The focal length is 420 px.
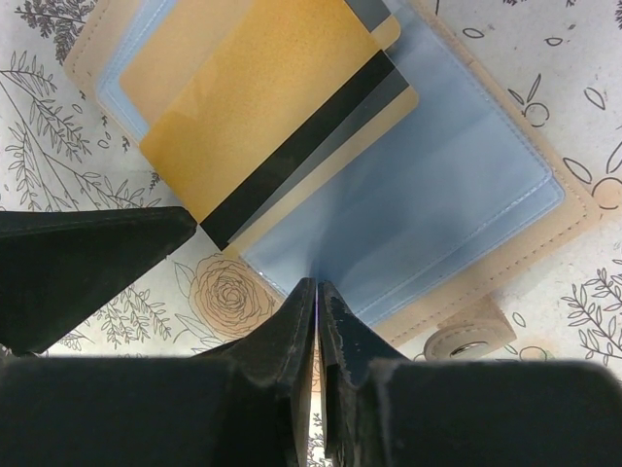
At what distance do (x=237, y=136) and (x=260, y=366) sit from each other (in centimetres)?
8.5

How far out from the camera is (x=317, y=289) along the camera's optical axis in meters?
0.14

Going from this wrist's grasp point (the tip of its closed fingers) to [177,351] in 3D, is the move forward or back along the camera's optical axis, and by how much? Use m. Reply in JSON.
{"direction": "forward", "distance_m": 0.040}

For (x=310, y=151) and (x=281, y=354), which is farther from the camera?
(x=310, y=151)

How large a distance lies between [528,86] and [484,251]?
5.0 centimetres

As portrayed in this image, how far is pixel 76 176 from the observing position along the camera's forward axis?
0.18m

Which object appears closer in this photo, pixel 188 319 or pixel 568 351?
pixel 568 351

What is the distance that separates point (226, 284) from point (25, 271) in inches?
2.68

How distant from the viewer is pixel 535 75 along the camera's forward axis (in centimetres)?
11.7

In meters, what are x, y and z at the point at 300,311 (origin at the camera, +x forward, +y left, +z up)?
(0.110, 0.003, -0.021)

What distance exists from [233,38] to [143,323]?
129mm

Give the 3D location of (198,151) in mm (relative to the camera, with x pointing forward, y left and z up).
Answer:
(144, 38, 28)

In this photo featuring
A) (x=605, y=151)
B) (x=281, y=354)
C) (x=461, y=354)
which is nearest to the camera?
(x=281, y=354)

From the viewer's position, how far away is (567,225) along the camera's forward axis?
124mm

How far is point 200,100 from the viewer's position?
13.9 cm

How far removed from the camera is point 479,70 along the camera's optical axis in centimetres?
12.1

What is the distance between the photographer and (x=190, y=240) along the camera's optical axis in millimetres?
169

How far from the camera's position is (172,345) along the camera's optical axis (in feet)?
0.62

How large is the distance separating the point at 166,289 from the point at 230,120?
83 millimetres

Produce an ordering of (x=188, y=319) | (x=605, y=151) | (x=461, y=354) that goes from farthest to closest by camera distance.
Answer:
1. (x=188, y=319)
2. (x=461, y=354)
3. (x=605, y=151)

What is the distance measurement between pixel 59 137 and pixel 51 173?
1.7cm

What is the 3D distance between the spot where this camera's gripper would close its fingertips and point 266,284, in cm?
2.4

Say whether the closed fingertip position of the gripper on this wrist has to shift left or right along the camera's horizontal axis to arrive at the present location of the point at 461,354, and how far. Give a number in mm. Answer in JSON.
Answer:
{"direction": "right", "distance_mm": 49}

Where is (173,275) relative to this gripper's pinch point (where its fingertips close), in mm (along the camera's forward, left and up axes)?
(28, 59, 2)

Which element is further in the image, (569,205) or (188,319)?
(188,319)

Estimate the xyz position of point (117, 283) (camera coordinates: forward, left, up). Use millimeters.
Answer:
(155, 71, -18)

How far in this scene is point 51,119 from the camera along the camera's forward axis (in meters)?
0.17
